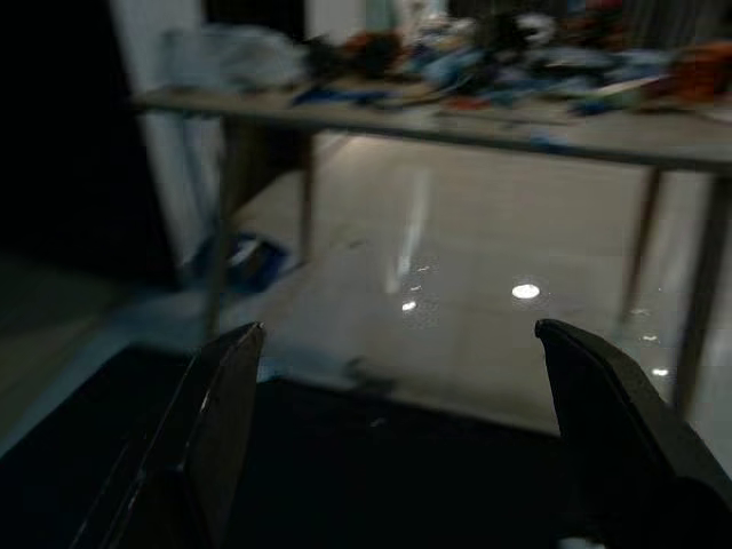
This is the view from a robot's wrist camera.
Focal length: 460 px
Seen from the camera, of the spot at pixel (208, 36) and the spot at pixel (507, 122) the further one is the spot at pixel (208, 36).
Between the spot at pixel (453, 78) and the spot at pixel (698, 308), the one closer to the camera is the spot at pixel (698, 308).
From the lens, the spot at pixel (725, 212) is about 72.9 centimetres away.
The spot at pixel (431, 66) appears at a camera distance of 92.5 centimetres.
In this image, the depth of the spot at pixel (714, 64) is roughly 83.5 centimetres.
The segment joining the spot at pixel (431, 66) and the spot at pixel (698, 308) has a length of 65.5 centimetres.
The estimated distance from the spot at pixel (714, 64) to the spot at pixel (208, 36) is 93.3 centimetres.
